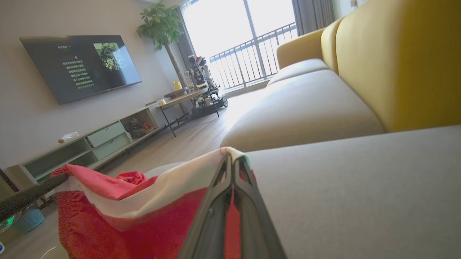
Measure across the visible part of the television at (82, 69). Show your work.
Physical size ≈ 76.6 cm
Endpoints: (73, 35), (90, 95)
Size in the image = √((90 - 73)² + (95 - 35)²) = 62 px
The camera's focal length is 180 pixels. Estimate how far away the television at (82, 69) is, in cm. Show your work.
Depth = focal length · physical size / size in the image = 180 · 76.6 / 62 = 222.4 cm
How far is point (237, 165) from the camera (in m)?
0.09
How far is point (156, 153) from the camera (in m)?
2.13
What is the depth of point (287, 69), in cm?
215.0
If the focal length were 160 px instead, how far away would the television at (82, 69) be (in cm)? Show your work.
Depth = focal length · physical size / size in the image = 160 · 76.6 / 62 = 197.7 cm
